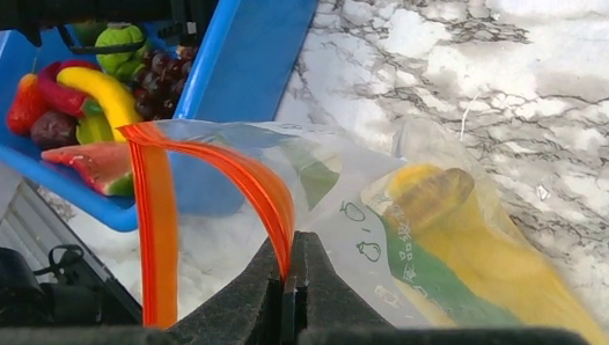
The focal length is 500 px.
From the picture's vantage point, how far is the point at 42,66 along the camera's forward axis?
640mm

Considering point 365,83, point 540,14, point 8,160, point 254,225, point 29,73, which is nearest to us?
point 540,14

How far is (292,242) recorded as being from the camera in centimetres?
13.2

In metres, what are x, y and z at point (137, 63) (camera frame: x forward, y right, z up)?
(0.597, -0.197, 0.129)

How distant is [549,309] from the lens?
298 millimetres

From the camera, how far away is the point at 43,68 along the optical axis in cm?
60.2

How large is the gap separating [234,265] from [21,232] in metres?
0.415

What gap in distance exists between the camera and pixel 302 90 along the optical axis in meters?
0.486

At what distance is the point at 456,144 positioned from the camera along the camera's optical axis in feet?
1.255

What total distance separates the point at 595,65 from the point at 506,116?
0.067 meters

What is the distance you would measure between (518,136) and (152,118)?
1.163ft

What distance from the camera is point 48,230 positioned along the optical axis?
681mm

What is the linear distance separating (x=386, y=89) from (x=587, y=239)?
0.198 m

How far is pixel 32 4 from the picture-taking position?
36.3 centimetres

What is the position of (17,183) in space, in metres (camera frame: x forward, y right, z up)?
(0.755, -0.428, -0.017)

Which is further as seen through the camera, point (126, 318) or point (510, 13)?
point (126, 318)

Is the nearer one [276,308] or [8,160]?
[276,308]

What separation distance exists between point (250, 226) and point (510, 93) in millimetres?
256

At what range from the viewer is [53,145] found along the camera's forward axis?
55.9 cm

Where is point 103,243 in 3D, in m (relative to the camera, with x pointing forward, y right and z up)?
(0.605, -0.240, -0.086)

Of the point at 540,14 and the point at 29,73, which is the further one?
the point at 29,73

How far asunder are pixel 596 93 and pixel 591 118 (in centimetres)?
1.8

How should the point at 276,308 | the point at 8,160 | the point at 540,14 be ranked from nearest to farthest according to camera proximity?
the point at 276,308, the point at 540,14, the point at 8,160
